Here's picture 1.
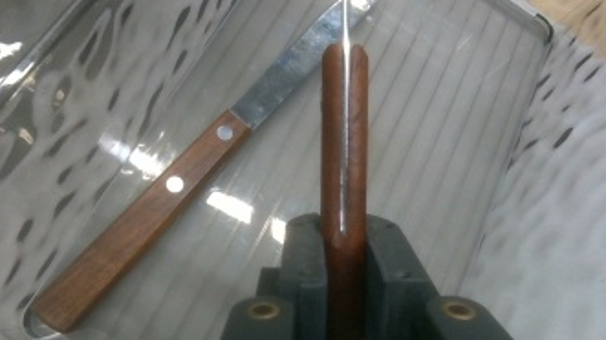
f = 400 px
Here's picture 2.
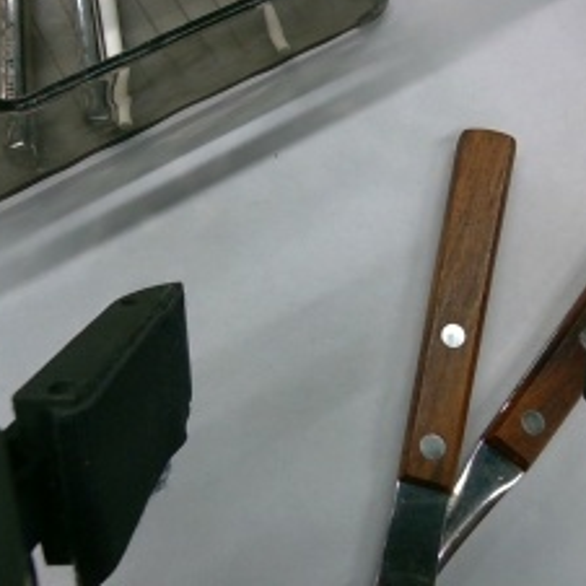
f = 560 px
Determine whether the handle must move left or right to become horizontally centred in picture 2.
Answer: left
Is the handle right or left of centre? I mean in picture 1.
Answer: left
